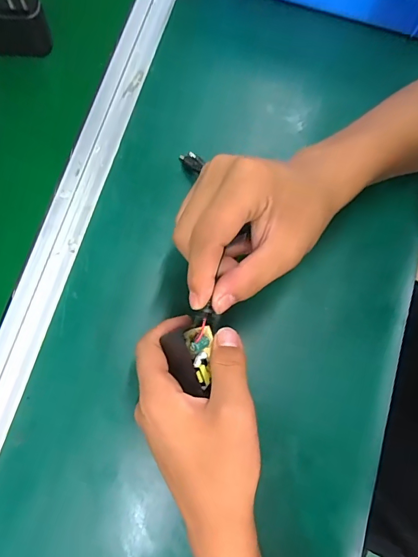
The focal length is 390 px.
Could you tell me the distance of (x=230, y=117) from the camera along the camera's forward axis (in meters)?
0.43

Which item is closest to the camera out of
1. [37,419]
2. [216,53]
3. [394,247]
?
[37,419]

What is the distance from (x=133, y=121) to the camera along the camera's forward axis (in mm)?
407

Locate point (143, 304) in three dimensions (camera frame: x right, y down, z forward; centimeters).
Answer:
(-6.1, 2.6, 35.5)

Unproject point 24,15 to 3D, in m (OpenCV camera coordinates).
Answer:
(-0.178, -0.245, 0.395)

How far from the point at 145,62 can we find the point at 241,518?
429mm

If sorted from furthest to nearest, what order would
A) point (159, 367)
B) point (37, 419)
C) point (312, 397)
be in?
point (312, 397), point (37, 419), point (159, 367)

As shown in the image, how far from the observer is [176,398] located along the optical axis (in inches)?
9.71

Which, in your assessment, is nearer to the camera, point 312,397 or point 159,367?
point 159,367

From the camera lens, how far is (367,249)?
1.278 feet

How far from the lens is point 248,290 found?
0.27 meters

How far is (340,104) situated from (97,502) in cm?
43.8

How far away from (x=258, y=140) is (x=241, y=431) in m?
0.29

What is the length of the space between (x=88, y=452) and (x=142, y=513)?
0.07 metres

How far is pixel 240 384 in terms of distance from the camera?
0.807 ft

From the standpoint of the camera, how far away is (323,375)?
0.35m

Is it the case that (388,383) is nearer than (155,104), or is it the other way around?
(388,383)

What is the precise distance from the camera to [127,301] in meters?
0.35

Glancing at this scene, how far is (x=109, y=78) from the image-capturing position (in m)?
0.44

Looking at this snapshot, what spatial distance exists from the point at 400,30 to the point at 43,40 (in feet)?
1.20

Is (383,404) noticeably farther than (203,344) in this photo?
Yes

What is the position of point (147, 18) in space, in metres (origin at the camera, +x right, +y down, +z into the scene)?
(-0.071, -0.270, 0.460)
